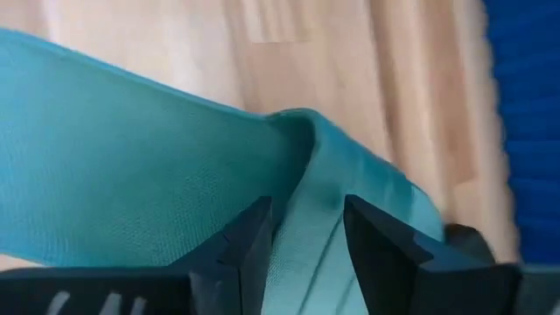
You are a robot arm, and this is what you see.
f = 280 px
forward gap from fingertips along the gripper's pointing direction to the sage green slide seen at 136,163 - 1.0 in
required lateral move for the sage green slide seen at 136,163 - left
